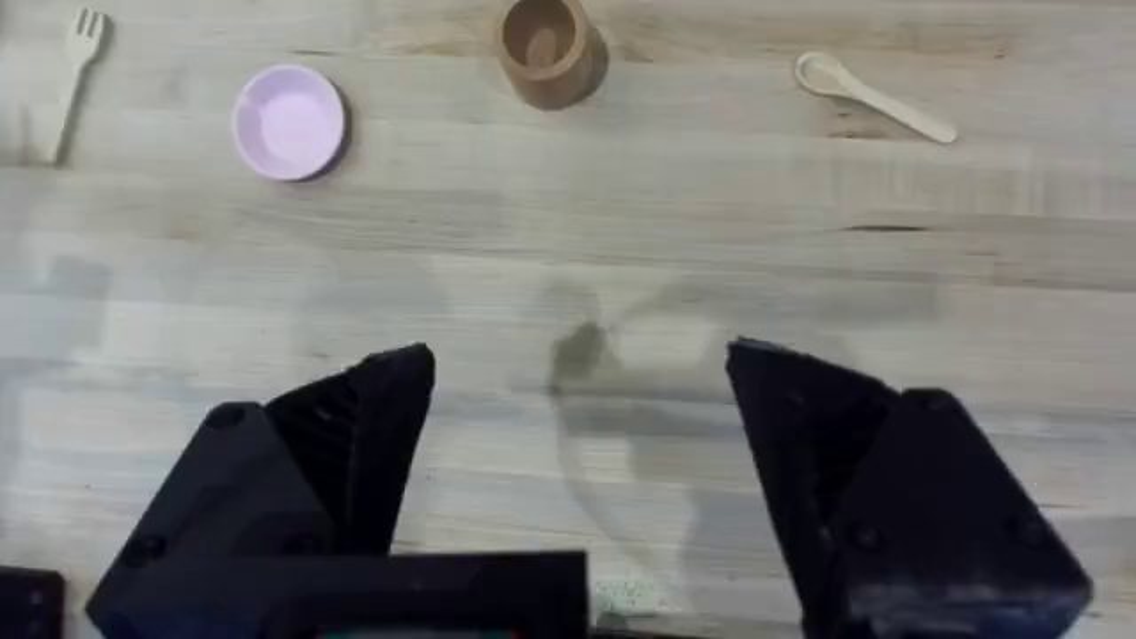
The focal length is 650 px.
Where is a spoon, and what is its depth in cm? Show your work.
Location: (874, 98)
Endpoints: (795, 61), (954, 140)
Size in pixels = √((954 − 795)² + (140 − 61)²) = 178 px
True size ≈ 11.3 cm
Distance = focal length × true size ÷ size in pixels = 650 × 11.3 ÷ 178 = 41.3 cm
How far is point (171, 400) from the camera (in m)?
0.458
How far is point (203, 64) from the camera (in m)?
0.459
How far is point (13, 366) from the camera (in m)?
0.467
